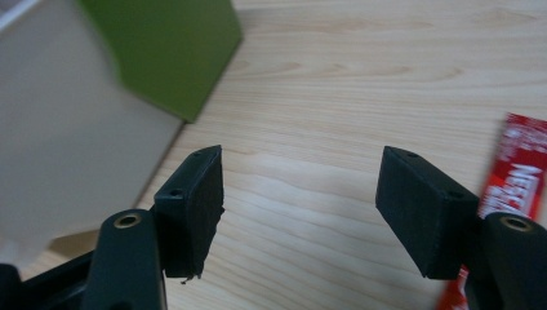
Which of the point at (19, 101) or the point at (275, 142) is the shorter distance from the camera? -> Weighing the point at (19, 101) against the point at (275, 142) for camera distance, the nearer is the point at (19, 101).
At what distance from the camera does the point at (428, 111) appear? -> The distance from the camera to the point at (428, 111) is 177 mm.
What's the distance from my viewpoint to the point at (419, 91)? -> Seen from the camera, the point at (419, 91) lies at a depth of 189 mm.
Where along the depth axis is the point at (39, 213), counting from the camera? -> Seen from the camera, the point at (39, 213) lies at a depth of 132 mm.
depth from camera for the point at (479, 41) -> The point at (479, 41) is at a depth of 203 mm.
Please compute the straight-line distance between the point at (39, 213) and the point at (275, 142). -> The segment joining the point at (39, 213) and the point at (275, 142) has a length of 133 mm.
